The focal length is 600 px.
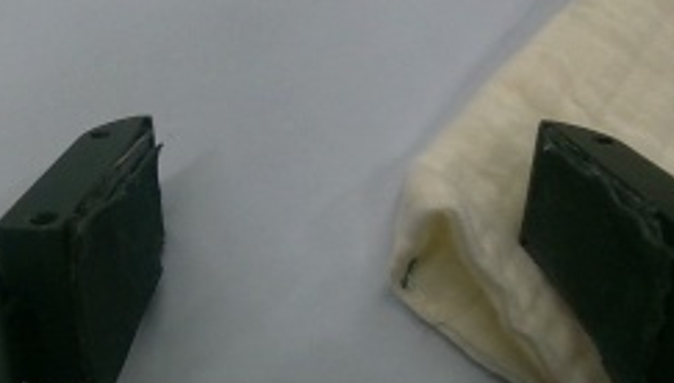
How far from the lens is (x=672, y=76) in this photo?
120mm

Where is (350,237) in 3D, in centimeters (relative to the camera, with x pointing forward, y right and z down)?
(10.8, 0.2, 0.8)

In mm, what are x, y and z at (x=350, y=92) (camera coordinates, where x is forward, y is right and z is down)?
(122, 3, -20)

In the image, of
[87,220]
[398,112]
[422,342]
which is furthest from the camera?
[398,112]

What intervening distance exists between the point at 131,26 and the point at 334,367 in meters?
0.081

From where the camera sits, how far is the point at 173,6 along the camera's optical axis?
12.8 cm

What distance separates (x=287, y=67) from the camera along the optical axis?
0.123 meters

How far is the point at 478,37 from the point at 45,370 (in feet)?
0.346

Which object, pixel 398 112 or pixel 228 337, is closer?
pixel 228 337

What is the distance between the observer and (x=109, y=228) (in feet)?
0.239

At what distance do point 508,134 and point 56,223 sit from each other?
0.073m

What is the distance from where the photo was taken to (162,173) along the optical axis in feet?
0.362

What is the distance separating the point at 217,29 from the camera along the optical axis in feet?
0.414

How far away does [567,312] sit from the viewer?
0.287ft

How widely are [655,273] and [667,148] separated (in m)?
0.050

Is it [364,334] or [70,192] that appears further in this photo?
[364,334]

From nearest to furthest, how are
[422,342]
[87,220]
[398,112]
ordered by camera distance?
[87,220] → [422,342] → [398,112]

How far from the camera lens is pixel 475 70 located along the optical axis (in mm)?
127

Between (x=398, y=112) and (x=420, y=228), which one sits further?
(x=398, y=112)

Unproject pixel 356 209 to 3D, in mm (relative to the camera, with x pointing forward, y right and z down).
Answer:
(111, 3, 3)

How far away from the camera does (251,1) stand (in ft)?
0.428

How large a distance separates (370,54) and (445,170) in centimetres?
4.0

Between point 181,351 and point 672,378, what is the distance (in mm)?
68
